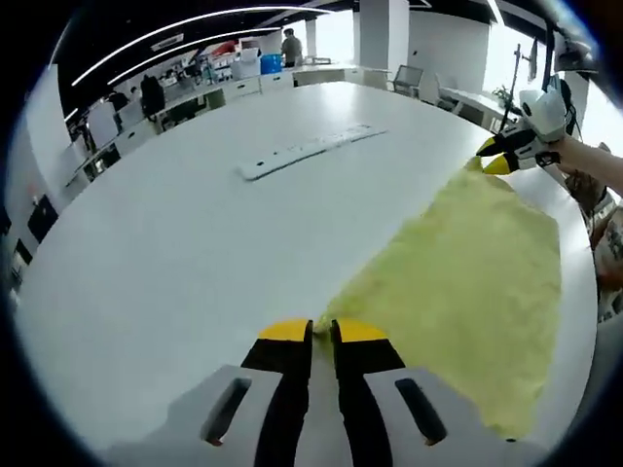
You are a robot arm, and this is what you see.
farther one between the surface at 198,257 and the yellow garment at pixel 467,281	The surface at 198,257.
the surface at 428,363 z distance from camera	103 millimetres.
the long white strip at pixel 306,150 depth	298 millimetres.
